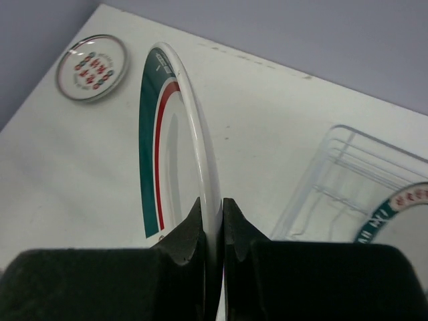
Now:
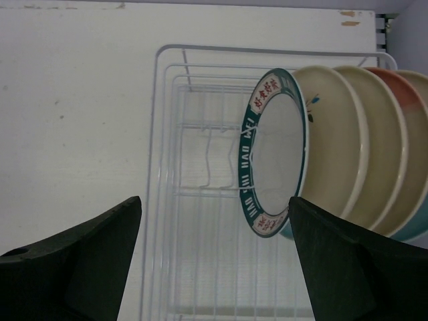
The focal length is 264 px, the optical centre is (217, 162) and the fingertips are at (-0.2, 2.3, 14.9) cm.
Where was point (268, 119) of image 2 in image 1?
[404, 220]
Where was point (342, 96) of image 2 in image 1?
out of view
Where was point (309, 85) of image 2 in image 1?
out of view
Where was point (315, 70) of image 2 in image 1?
out of view
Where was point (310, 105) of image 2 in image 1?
out of view
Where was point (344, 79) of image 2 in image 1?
out of view
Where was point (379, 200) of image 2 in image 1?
out of view
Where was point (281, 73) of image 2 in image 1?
out of view
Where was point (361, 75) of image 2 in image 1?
out of view
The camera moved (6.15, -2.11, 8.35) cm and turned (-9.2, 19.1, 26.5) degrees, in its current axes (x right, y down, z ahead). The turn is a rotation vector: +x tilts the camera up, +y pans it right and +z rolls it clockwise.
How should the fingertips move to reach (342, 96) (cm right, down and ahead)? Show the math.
Same point in image 1: out of view, so can't triangulate
Estimated depth ≈ 25.9 cm
Right of the camera = (x - centre x) × depth / focal length = (342 - 217) × 25.9 / 264 = 12.3 cm
Down from the camera = (y - centre y) × depth / focal length = (96 - 162) × 25.9 / 264 = -6.5 cm
Offset = (right, down, depth) - fingertips = (12.3, -6.5, 25.9) - (-0.2, 2.3, 14.9) = (12.5, -8.8, 11.0) cm
Is that point where the fingertips would close? no
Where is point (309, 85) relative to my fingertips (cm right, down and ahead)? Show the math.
Same point in image 1: out of view, so can't triangulate
Estimated depth ≈ 30.3 cm
Right of the camera ≈ 10.7 cm
Down from the camera ≈ -8.9 cm
Offset = (right, down, depth) - fingertips = (10.7, -8.9, 30.3) - (-0.2, 2.3, 14.9) = (10.9, -11.2, 15.4) cm
Is that point where the fingertips would close? no
